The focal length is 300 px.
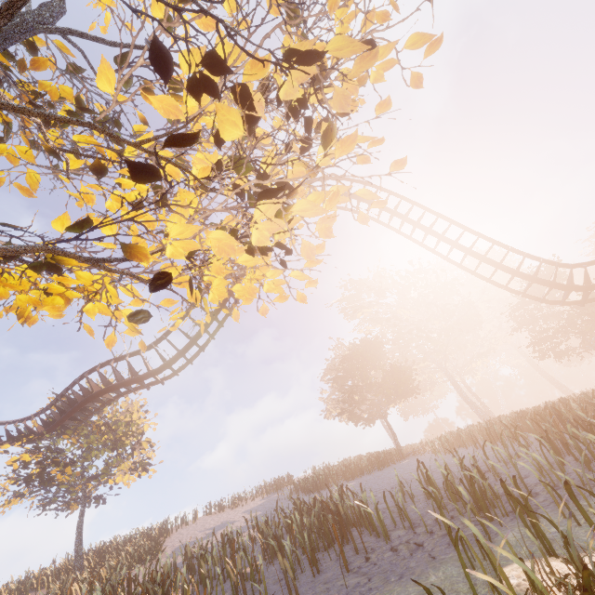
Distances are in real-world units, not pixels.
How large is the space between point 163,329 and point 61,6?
18.6 ft

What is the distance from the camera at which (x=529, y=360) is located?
49500 millimetres

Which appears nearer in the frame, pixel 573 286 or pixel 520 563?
pixel 520 563

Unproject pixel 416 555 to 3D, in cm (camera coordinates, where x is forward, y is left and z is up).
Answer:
(607, -244, -526)

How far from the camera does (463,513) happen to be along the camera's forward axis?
719 cm

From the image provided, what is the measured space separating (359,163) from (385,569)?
7.95 meters

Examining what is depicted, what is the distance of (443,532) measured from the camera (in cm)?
662

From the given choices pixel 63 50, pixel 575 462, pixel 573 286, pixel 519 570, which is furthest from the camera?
pixel 573 286

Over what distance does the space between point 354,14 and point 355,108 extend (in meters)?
1.57

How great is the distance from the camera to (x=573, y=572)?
12.6ft

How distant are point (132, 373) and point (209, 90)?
599 inches

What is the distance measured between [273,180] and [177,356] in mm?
13342

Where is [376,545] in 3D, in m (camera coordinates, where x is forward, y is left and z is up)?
(7.39, -1.97, -6.16)

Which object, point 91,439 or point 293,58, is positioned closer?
point 293,58

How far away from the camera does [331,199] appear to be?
16.2 feet

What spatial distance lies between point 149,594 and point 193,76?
11.8 meters

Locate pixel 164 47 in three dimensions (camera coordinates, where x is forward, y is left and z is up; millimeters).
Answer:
(3092, 1386, 2594)

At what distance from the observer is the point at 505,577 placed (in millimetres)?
3779

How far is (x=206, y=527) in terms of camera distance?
22562 mm

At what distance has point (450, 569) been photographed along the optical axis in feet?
16.8

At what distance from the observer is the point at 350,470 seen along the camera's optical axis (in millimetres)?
22562

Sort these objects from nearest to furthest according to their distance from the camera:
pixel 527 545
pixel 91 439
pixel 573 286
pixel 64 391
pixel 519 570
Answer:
1. pixel 519 570
2. pixel 527 545
3. pixel 573 286
4. pixel 64 391
5. pixel 91 439

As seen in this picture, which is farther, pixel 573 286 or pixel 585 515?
pixel 573 286
